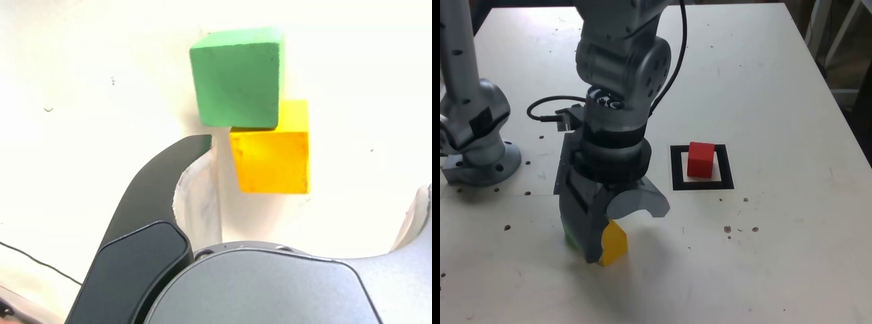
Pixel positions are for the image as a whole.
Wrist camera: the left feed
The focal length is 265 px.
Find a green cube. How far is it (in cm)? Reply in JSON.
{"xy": [237, 76], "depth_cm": 12.0}
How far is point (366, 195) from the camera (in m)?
0.182
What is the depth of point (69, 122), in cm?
22.1
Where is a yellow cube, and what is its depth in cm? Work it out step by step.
Location: (270, 152)
Endpoints: (231, 148), (309, 146)
Span in the image = √((309 − 231)² + (148 − 146)²) = 78 px
True span ≈ 4.0 cm
Distance = focal length × true span / span in the image = 265 × 4.0 / 78 = 13.6 cm
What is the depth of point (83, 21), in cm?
16.7
